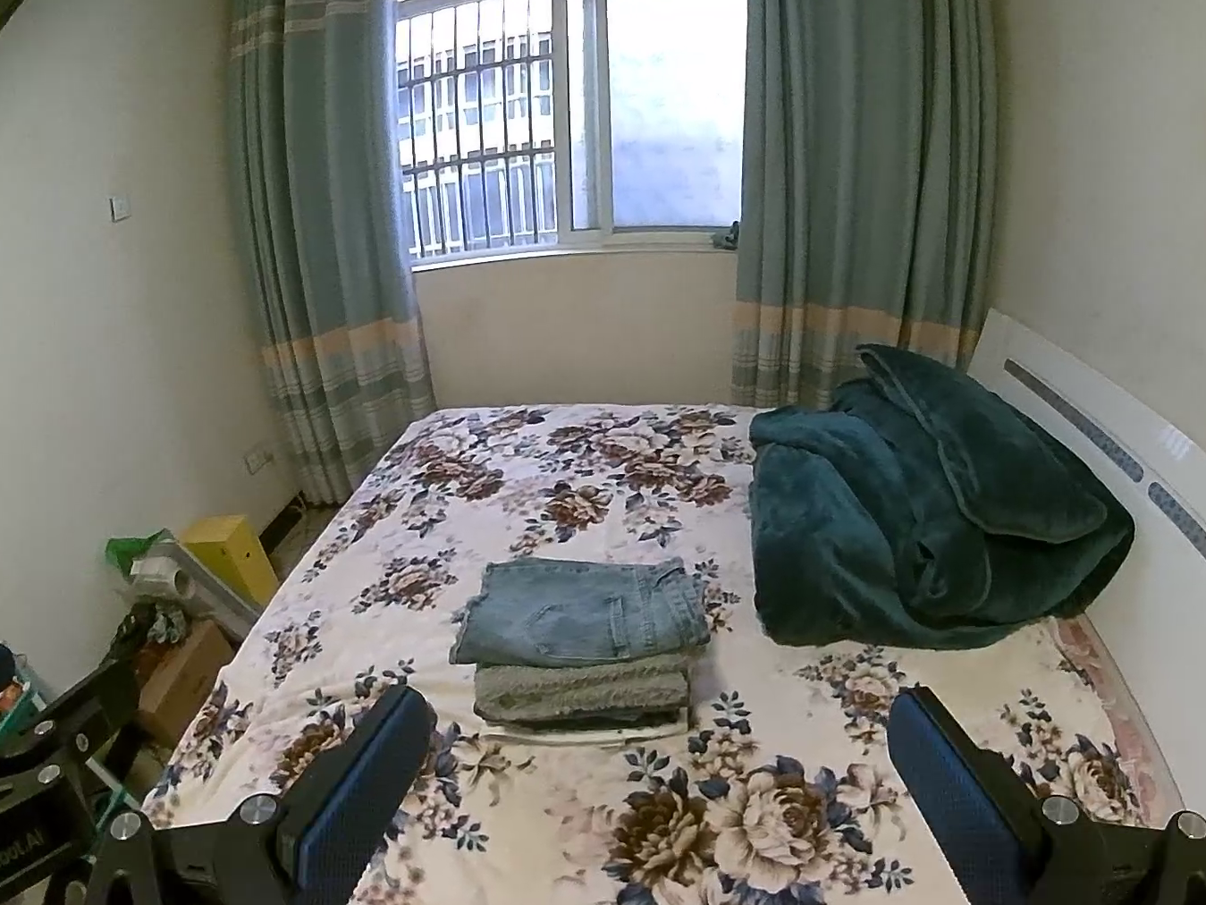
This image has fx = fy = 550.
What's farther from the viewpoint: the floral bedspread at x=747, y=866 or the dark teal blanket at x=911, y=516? The dark teal blanket is farther.
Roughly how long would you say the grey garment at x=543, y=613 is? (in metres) Looks like 0.319 m.
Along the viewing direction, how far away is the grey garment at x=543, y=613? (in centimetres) It's 75.9 cm away.
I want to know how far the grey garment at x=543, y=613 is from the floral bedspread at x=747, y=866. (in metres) That's roughly 0.464 m.
